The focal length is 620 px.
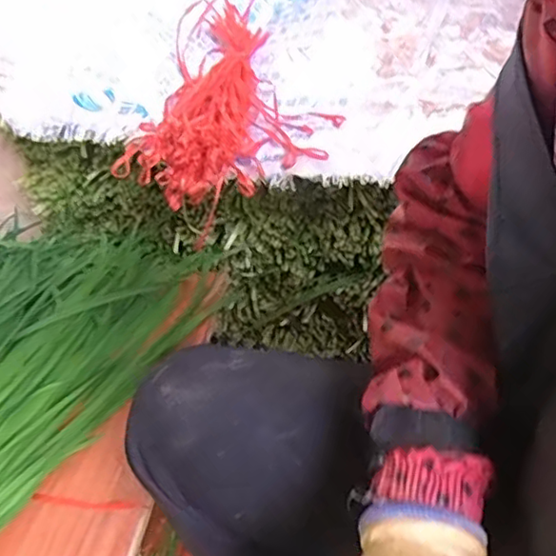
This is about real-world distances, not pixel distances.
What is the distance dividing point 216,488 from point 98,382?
0.252 m

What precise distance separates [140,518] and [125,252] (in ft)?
1.183

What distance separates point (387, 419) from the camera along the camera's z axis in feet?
1.082

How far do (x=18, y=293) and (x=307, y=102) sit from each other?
43.3 centimetres

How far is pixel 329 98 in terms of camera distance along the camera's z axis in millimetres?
834

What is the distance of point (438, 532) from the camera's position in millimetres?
286

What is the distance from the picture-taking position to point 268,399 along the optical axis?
0.420 metres

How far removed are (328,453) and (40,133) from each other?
0.550m

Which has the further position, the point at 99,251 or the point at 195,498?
the point at 99,251

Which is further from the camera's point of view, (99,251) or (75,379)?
(99,251)

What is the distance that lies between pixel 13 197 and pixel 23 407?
49.3 centimetres

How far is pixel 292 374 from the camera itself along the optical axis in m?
0.429

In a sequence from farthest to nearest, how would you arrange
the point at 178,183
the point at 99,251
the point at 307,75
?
the point at 307,75
the point at 99,251
the point at 178,183

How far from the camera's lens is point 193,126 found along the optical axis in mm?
721

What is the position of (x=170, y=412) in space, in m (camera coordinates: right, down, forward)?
(-0.073, 0.092, 0.423)

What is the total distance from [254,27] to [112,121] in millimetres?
406

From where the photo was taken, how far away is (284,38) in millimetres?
987

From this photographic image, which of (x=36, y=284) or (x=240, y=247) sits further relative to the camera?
(x=240, y=247)

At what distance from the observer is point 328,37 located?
94.5 cm

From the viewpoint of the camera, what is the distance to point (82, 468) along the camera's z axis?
0.557 m

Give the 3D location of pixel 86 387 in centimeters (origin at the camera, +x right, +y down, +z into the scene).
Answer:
(-18.8, 10.8, 61.7)

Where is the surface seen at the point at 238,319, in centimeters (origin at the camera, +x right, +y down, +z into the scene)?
(-6.0, 6.3, 94.7)

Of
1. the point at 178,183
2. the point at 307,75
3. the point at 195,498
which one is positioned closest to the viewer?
the point at 195,498
